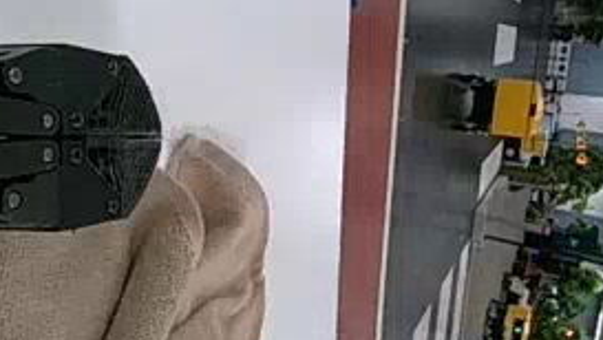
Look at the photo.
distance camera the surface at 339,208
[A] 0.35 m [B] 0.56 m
[B] 0.56 m
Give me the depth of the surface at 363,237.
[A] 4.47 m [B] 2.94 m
[B] 2.94 m
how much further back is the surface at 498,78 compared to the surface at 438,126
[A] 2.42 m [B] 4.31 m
[A] 2.42 m
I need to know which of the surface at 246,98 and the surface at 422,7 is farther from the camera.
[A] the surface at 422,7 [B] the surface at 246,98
[A] the surface at 422,7
